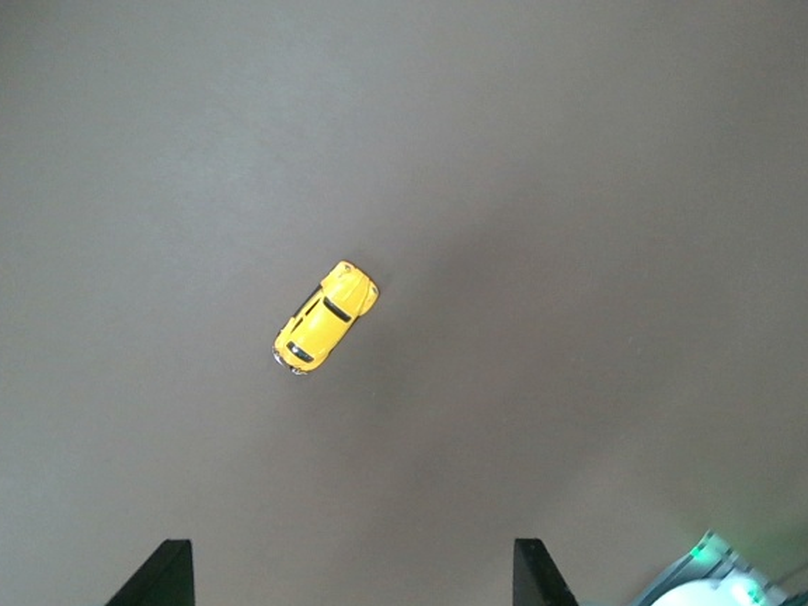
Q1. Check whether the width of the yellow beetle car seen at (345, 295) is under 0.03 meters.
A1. No

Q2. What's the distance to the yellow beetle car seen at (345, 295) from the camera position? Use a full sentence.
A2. Seen from the camera, the yellow beetle car seen at (345, 295) lies at a depth of 48 centimeters.

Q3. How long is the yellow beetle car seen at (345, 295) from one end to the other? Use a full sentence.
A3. The longest visible dimension of the yellow beetle car seen at (345, 295) is 11 centimeters.

